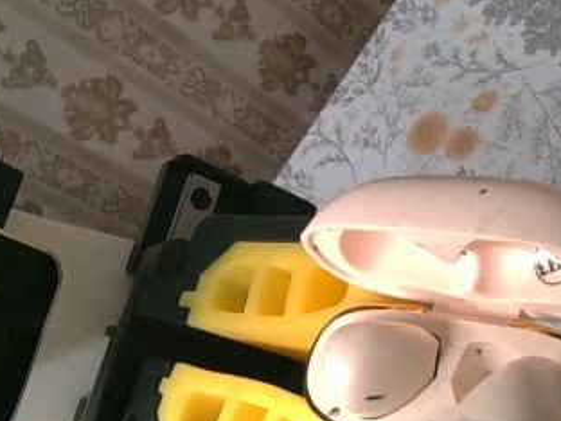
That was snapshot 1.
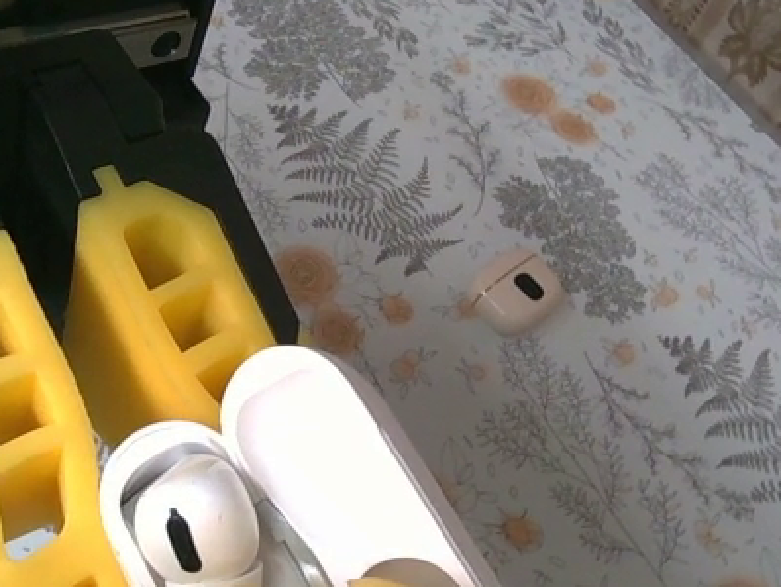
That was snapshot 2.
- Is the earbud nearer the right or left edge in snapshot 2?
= left
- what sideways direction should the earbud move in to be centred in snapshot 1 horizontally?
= left
